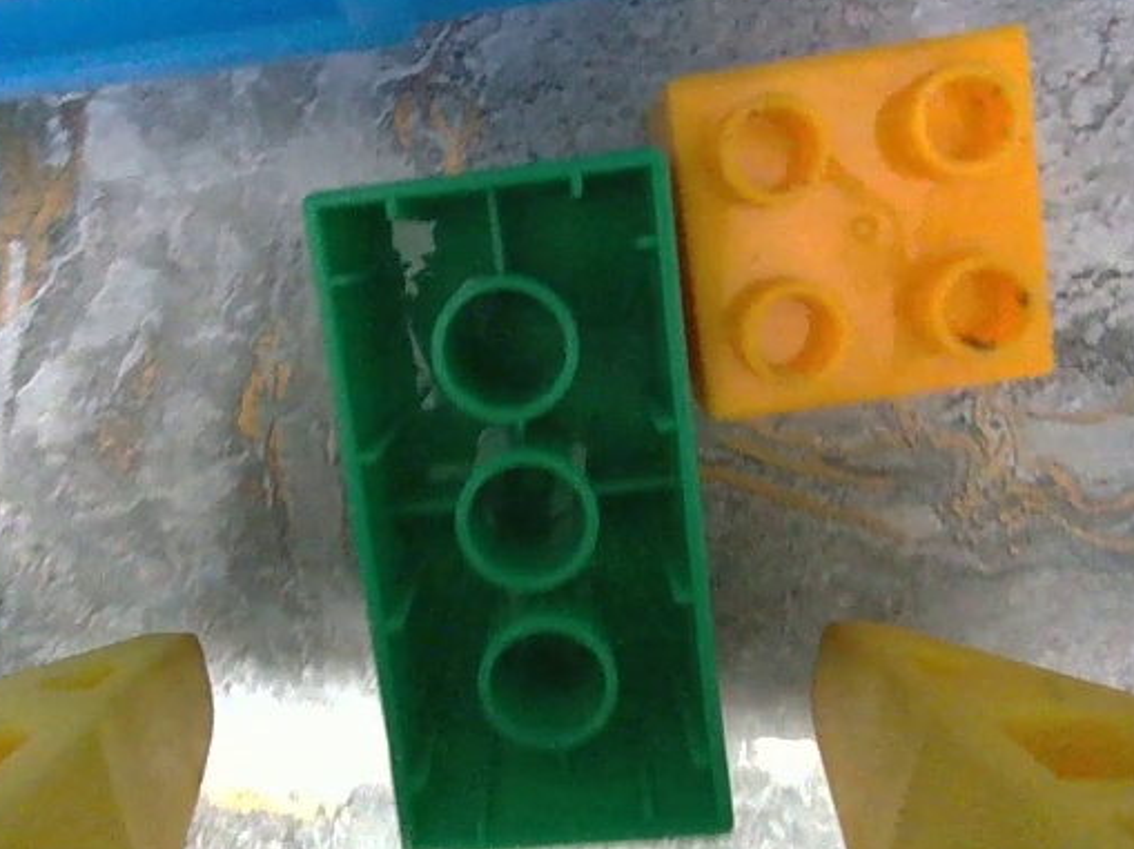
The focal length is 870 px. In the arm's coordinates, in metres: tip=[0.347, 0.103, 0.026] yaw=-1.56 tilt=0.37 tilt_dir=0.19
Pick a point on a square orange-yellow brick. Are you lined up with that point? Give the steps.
Square orange-yellow brick: at (858, 230)
Spot straight below the gripper: (514, 671)
Offset right in the picture ≈ 0.033 m
Offset up in the picture ≈ 0.046 m
Picture right, in the arm's axes = (cos(yaw), sin(yaw)) = (cos(-1.56), sin(-1.56)) = (0.011, -1.000)
Picture up, in the arm's axes = (-sin(yaw), cos(yaw)) = (1.000, 0.011)
Move = offset right * picture right + offset up * picture up = 0.033 * (0.011, -1.000) + 0.046 * (1.000, 0.011) = (0.046, -0.032) m
Target = tip + move = (0.347, 0.103) + (0.046, -0.032) = (0.393, 0.071) m
Length of the move = sqrt(0.046^2 + (-0.032)^2) = 0.056 m
Lined up (within 0.02 m)? 0.056 >= 0.02, so no
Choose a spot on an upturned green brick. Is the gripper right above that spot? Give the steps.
Upturned green brick: at (526, 520)
Spot straight below the gripper: (514, 671)
Offset right in the picture ≈ 0.002 m
Offset up in the picture ≈ 0.016 m
Picture right, in the arm's axes = (cos(yaw), sin(yaw)) = (cos(-1.56), sin(-1.56)) = (0.011, -1.000)
Picture up, in the arm's axes = (-sin(yaw), cos(yaw)) = (1.000, 0.011)
Move = offset right * picture right + offset up * picture up = 0.002 * (0.011, -1.000) + 0.016 * (1.000, 0.011) = (0.016, -0.002) m
Target = tip + move = (0.347, 0.103) + (0.016, -0.002) = (0.363, 0.101) m
Length of the move = sqrt(0.016^2 + (-0.002)^2) = 0.016 m
Lined up (within 0.02 m)? 0.016 < 0.02, so yes
